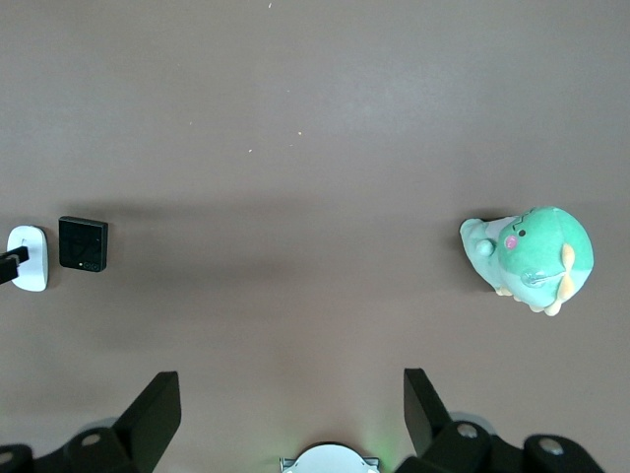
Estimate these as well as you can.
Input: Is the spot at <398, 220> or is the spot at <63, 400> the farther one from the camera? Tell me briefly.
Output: The more distant is the spot at <63, 400>.
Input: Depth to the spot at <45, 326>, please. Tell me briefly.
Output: Depth: 668 mm.
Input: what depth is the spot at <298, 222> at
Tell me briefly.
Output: Its depth is about 611 mm.
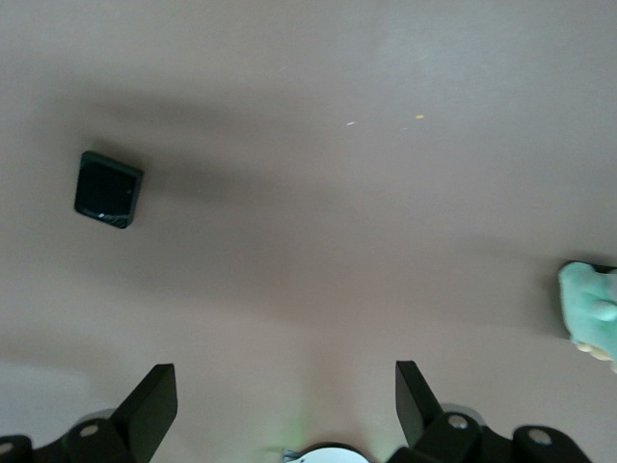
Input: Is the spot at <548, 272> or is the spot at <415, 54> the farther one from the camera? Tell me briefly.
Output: The more distant is the spot at <548, 272>.
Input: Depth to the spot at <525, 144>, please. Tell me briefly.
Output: Depth: 443 mm.
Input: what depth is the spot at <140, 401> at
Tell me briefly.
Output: Its depth is about 120 mm.
